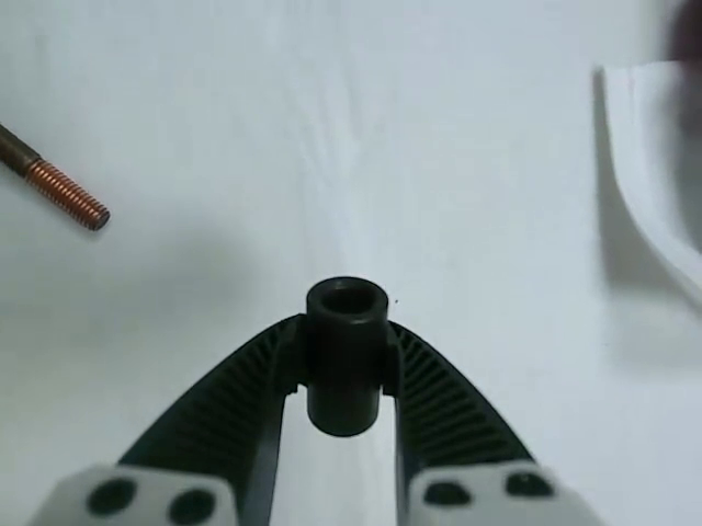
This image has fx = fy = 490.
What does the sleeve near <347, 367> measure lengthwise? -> 1.6 inches
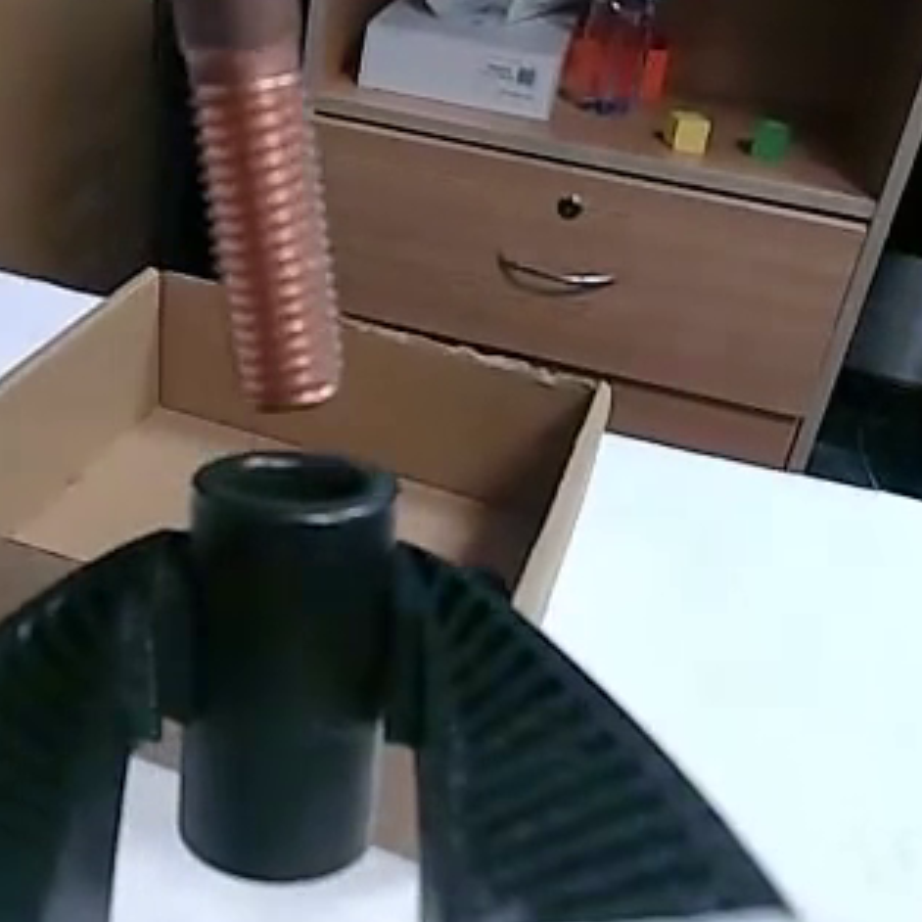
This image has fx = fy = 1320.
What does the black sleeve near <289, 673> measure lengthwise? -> 1.7 inches
